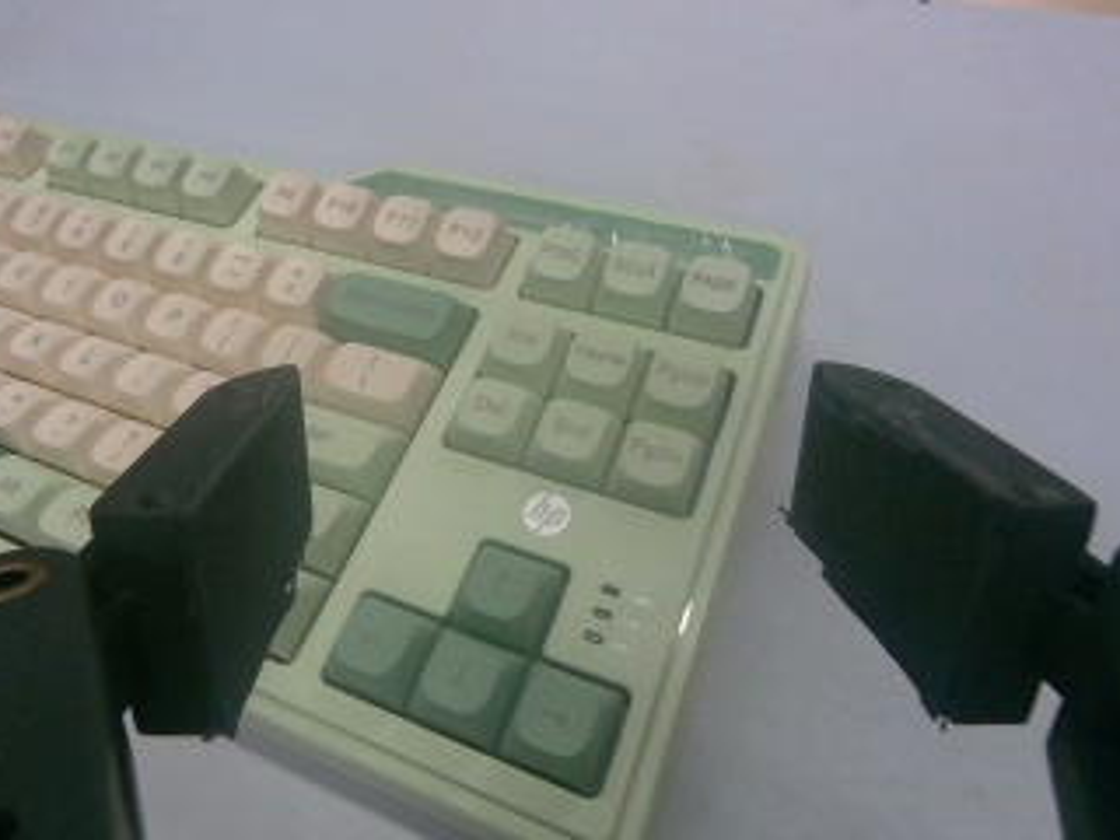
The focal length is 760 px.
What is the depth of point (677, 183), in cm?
25.6
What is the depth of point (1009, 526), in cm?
7.1
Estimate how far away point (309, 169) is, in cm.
28.3
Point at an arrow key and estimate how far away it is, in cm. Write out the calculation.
Pixel: (474, 649)
Edges: (447, 733), (487, 644)
Apparent span = √((487 - 447)² + (733 - 644)²) = 98 px
Actual span ≈ 1.7 cm
Depth = focal length · actual span / apparent span = 760 · 1.7 / 98 = 13.2 cm
